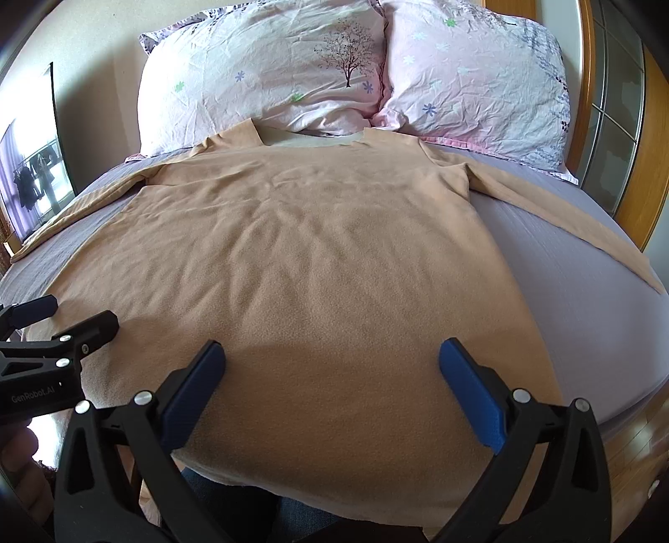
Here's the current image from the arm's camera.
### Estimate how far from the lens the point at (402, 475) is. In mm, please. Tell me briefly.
72 mm or so.

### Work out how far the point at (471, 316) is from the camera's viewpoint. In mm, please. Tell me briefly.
Approximately 126 mm.

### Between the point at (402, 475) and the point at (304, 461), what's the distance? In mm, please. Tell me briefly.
Straight line: 37 mm.

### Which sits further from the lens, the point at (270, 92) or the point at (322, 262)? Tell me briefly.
The point at (270, 92), by depth.

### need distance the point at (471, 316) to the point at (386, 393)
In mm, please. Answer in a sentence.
I'd say 66 mm.

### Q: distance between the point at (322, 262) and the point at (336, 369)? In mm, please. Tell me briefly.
approx 67 mm

